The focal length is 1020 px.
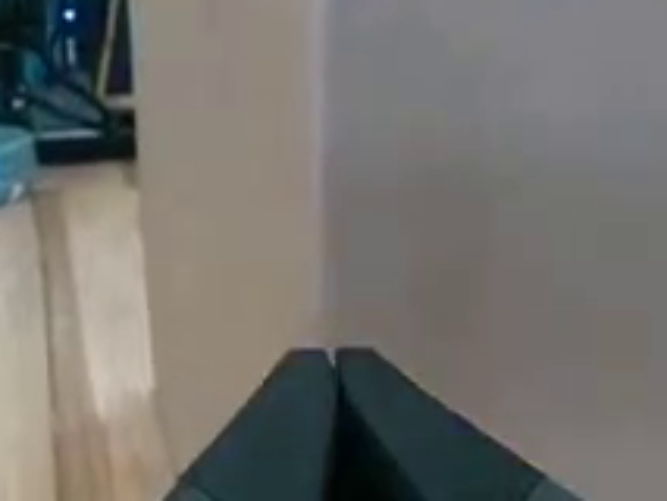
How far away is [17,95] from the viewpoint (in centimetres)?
71.2

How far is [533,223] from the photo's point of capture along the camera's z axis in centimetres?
12.9

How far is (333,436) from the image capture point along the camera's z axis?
85mm

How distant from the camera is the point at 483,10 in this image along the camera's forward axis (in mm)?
120

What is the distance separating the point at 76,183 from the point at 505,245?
0.585m

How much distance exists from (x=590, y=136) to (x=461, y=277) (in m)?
0.023

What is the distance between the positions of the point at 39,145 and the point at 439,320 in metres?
0.627

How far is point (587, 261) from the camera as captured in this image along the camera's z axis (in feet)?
0.433

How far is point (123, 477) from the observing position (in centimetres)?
39.4

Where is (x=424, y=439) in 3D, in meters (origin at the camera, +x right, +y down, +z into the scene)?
(0.007, 0.015, 0.083)

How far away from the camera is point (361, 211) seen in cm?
12.4

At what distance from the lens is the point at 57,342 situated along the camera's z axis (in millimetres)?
483

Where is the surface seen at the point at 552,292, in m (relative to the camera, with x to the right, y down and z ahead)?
(0.027, 0.005, 0.132)

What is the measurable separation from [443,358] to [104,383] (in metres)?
0.346

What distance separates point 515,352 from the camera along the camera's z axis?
0.437 feet

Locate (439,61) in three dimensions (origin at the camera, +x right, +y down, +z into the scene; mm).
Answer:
(12, -22, 121)
